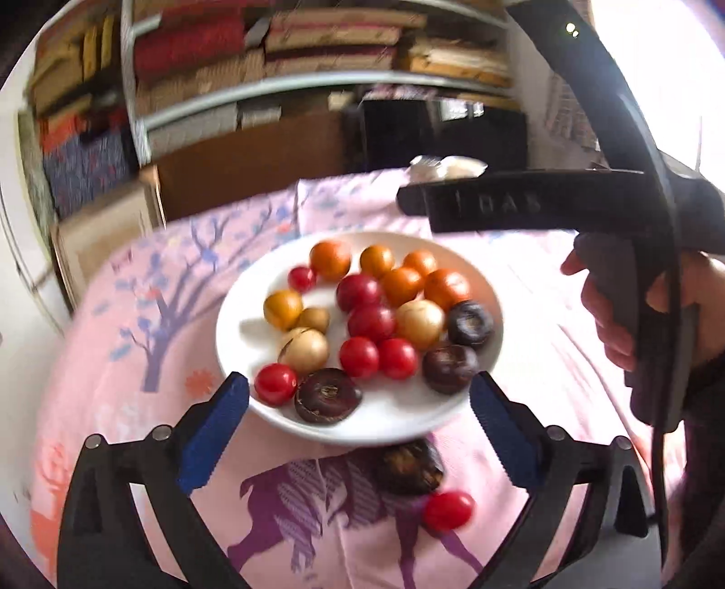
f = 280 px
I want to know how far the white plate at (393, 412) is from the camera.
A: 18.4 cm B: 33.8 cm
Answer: A: 18.4 cm
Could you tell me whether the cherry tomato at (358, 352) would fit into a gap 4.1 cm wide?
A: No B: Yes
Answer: B: Yes
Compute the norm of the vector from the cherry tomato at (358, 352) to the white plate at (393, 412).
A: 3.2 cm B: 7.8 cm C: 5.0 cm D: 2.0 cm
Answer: C: 5.0 cm
